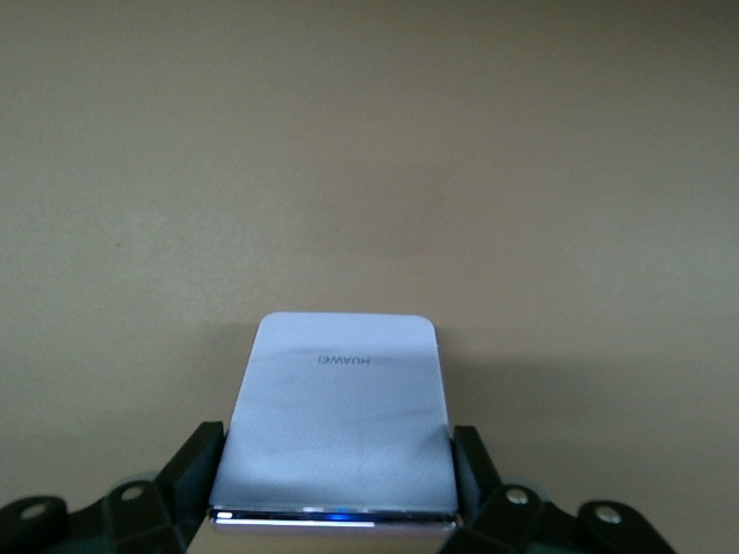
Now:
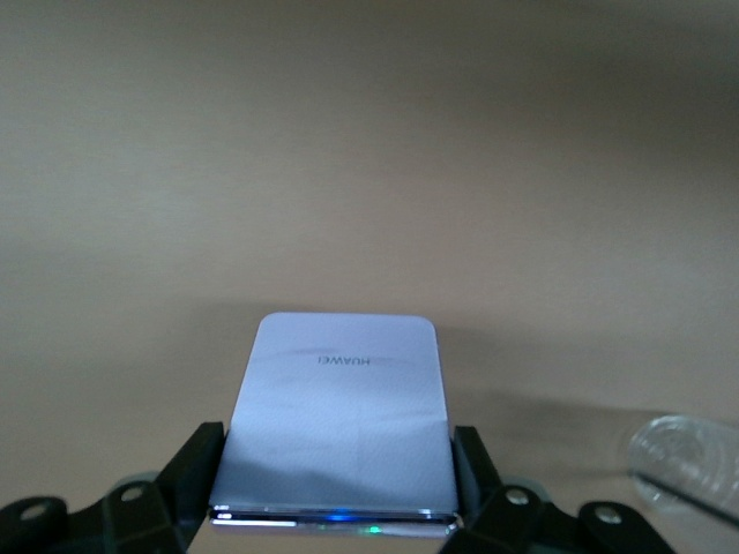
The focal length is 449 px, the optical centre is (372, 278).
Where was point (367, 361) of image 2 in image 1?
moved
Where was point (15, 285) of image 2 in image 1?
[370, 261]
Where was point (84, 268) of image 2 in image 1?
[438, 233]
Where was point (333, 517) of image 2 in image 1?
moved
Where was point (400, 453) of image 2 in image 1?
moved
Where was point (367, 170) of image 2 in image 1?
[698, 98]
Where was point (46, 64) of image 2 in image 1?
[373, 35]
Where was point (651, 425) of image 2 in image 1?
out of view
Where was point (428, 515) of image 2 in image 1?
moved
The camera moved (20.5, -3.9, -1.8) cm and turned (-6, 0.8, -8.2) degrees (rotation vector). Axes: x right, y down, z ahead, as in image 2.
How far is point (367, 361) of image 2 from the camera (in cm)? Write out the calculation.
Same point in image 1: it moved, so can't triangulate
Estimated depth ≈ 16.9 cm
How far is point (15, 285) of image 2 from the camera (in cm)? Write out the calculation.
Same point in image 1: (370, 261)
Lens distortion: small
Without the rotation = (370, 261) rotated by (6, -0.8, 8.2) degrees = (370, 213)
Shift in x = 370 - 15 = 355 px
Pixels from centre = 370 - 372 = -2 px
Depth = (focal length * move right - pixels from centre * move ahead) / shift = (449 * 20.5 - (-2) * (-1.8)) / 355 = (9204.5 - 3.6) / 355 = 9200.9 / 355 = 25.9 cm
